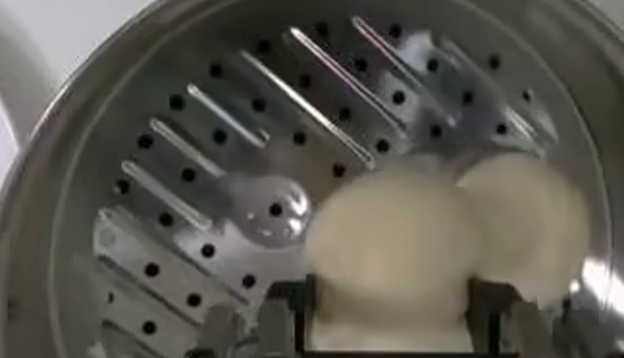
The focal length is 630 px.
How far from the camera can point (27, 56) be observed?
41.9 centimetres

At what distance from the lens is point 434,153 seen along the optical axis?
30.8cm

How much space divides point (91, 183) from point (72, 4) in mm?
181

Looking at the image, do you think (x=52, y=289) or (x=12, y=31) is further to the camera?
(x=12, y=31)

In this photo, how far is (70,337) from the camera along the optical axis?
29.9cm

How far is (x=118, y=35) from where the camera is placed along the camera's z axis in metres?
0.215

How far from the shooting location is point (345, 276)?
0.221m

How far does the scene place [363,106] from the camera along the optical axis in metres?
0.301

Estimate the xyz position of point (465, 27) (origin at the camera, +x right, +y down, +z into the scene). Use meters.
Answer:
(0.075, -0.074, 0.300)

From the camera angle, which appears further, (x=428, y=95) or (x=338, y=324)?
(x=428, y=95)

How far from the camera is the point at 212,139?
0.970 ft

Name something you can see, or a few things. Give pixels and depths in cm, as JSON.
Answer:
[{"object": "baozi", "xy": [395, 255], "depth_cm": 21.7}]

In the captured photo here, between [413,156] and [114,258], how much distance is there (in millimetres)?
148

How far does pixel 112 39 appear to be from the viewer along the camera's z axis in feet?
0.708

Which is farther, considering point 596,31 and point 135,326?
point 135,326

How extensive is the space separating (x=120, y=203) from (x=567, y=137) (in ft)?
0.724

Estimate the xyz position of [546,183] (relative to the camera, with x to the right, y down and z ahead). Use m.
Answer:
(0.110, 0.002, 0.288)

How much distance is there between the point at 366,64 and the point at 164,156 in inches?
4.07
